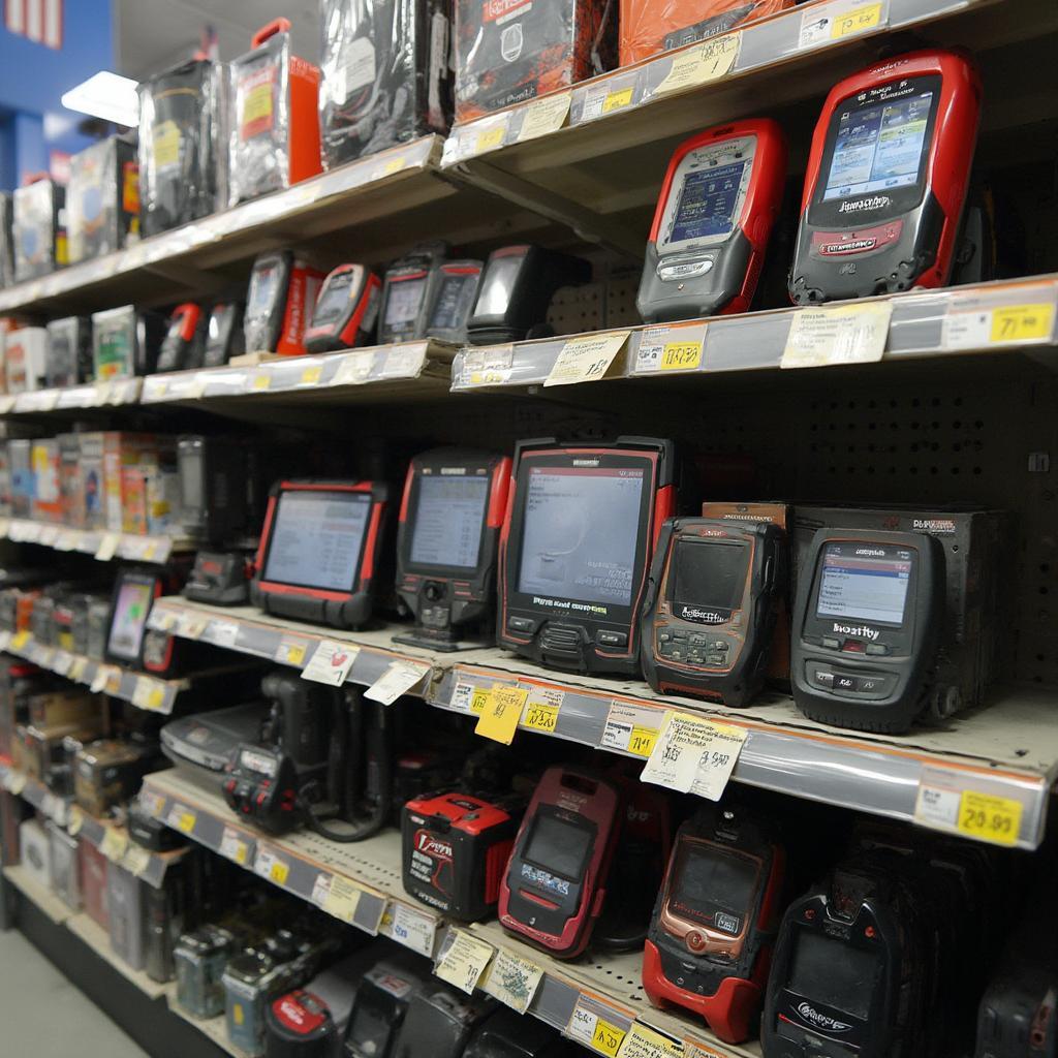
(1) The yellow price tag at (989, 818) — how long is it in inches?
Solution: Judging from the image, the yellow price tag at (989, 818) is about 1.6 inches long.
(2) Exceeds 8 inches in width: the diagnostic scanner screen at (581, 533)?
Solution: no
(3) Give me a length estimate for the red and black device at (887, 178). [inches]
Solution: The longest measurement of the red and black device at (887, 178) is around 7.4 inches.
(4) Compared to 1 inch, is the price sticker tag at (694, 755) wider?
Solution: yes
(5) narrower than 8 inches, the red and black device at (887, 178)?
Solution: yes
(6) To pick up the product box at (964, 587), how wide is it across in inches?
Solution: The product box at (964, 587) has a width of 6.3 inches.
